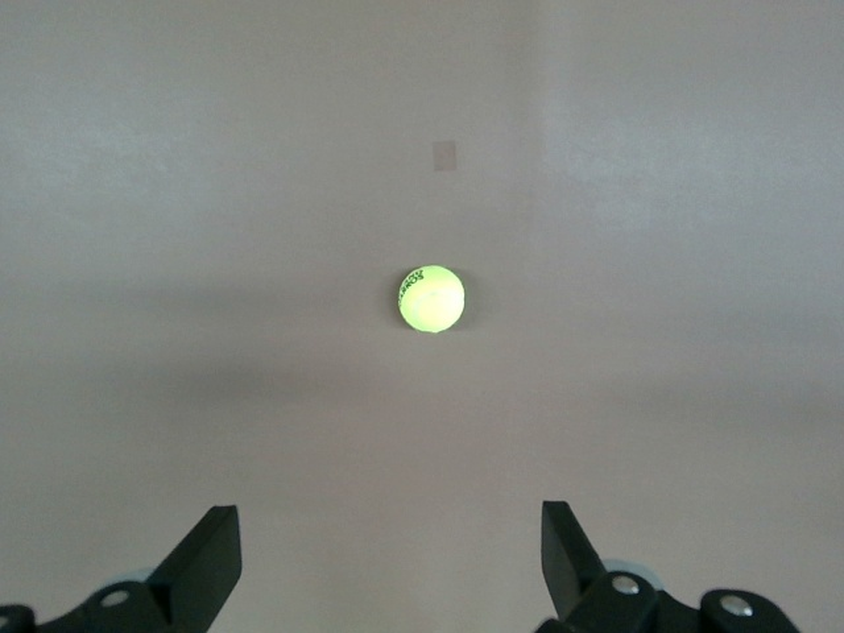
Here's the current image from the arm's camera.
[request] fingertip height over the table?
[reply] 40.9 centimetres.
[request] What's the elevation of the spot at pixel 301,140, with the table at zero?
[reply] 0.0 centimetres.
